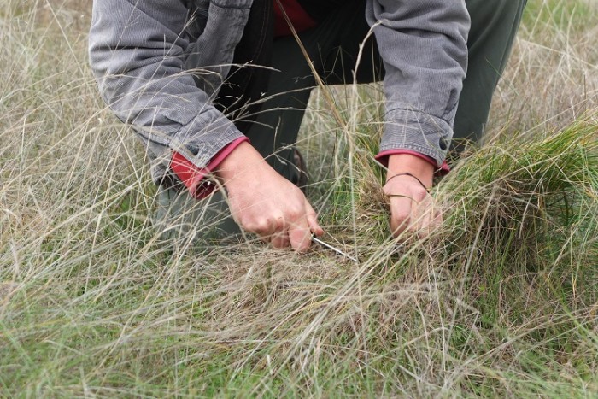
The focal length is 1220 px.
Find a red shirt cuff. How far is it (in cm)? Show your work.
Pixel: (198, 173)
Edges: (181, 181), (249, 140)
Span in pixels = sqrt((249 - 181)^2 + (181 - 140)^2) = 79 px
True span: about 10.0 cm
Distance from the camera = focal length * true span / span in pixels = 1220 * 10.0 / 79 = 154.4 cm
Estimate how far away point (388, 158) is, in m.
1.607
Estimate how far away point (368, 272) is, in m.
1.451
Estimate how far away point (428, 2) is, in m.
1.564
